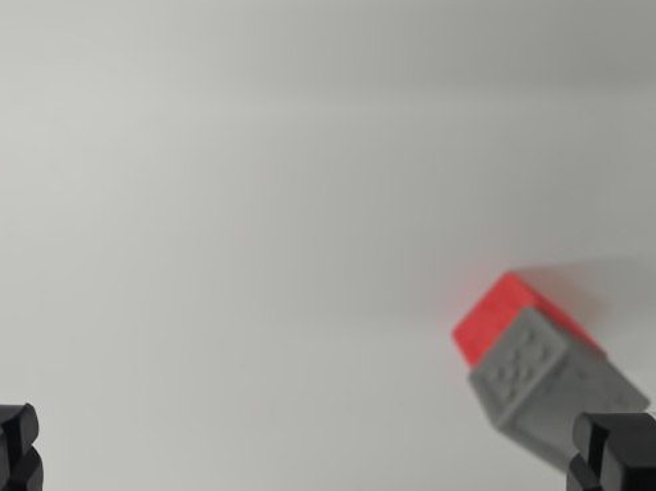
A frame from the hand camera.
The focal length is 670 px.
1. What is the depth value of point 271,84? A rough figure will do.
Its depth is about 0.38 m.
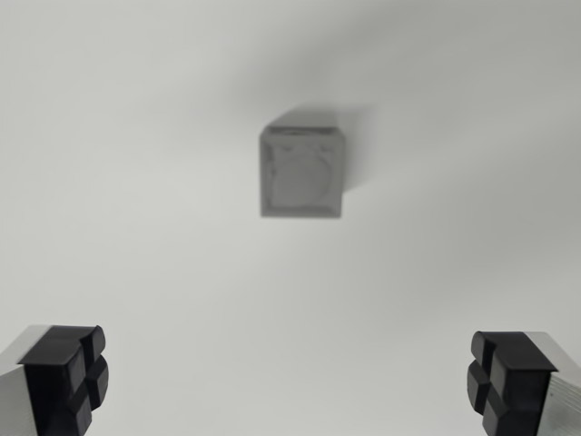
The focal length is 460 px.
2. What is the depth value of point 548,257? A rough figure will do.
Its depth is about 0.36 m.
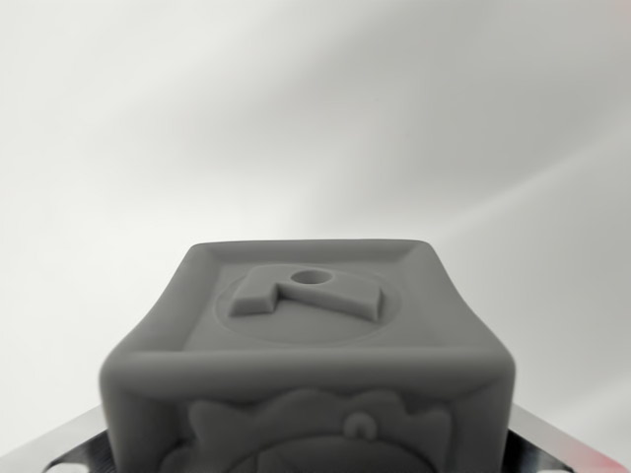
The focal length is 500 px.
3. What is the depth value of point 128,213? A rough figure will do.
Its depth is about 0.23 m.
